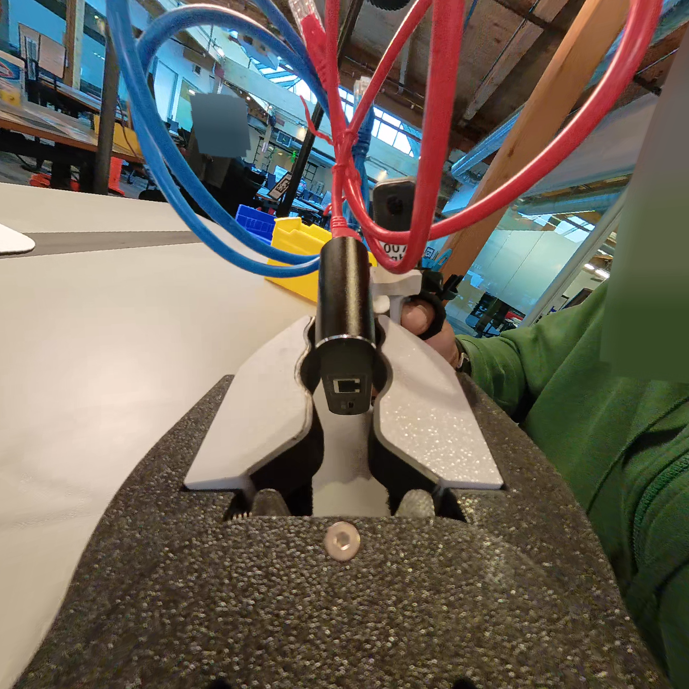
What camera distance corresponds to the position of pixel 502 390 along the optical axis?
1.249 ft

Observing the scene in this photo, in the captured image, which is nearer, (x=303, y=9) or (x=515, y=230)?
(x=303, y=9)

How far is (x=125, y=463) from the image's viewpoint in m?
0.157

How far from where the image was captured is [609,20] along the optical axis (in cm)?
129.3

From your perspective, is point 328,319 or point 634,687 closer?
point 634,687

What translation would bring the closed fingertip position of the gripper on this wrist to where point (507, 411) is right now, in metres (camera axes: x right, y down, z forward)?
(0.223, 0.102, 0.251)

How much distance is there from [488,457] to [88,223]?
1.774 feet

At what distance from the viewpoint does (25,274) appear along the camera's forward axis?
252 mm

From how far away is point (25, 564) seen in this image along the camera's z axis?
111 mm

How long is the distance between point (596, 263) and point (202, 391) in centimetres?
488.5

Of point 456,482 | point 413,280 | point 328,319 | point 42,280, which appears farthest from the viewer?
point 42,280

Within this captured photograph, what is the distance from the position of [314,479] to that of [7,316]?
247 mm

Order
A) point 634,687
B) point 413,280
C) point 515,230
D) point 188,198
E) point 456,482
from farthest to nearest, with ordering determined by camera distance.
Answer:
point 515,230 > point 188,198 > point 413,280 > point 456,482 > point 634,687

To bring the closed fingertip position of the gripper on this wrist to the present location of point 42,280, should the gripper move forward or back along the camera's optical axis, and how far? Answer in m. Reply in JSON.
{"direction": "forward", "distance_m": 0.112}

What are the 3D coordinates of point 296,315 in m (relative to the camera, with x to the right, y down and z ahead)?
(-0.074, -0.044, 0.444)

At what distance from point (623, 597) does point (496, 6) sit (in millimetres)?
4867

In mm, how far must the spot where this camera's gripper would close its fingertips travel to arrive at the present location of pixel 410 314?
76

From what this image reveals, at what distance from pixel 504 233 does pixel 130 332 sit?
5223 mm

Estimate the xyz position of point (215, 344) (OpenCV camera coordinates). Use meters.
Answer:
(-0.129, 0.000, 0.287)

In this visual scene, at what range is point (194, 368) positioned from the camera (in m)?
0.245

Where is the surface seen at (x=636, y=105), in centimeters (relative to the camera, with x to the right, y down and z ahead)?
(284.3, -233.0, 281.6)

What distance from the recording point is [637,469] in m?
0.233

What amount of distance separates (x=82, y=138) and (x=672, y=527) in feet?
8.036

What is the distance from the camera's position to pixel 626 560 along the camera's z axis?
0.721 ft

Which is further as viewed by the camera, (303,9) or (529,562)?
(303,9)

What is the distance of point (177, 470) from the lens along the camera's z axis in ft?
0.212

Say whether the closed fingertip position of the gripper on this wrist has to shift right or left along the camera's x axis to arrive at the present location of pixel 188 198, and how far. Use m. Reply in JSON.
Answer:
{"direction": "left", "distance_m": 0.925}
